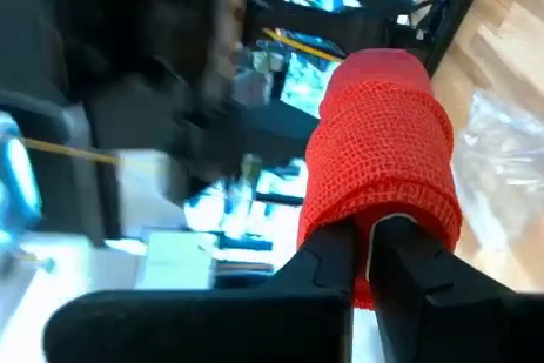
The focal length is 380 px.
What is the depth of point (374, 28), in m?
0.53
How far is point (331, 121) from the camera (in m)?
0.12
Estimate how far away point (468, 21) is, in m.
0.53
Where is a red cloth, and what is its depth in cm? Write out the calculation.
Pixel: (381, 143)
Edge pixels: (309, 172), (453, 185)
Apparent span = sqrt((453 - 309)^2 + (185 - 172)^2) = 145 px
True span: about 4.0 cm
Depth = focal length * true span / apparent span = 380 * 4.0 / 145 = 10.5 cm
